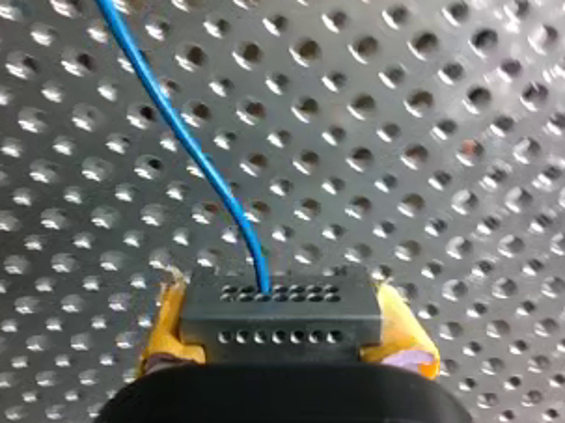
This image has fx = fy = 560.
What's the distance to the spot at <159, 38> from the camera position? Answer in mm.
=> 197
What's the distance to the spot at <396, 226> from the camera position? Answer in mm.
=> 224
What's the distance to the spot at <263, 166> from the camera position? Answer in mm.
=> 217
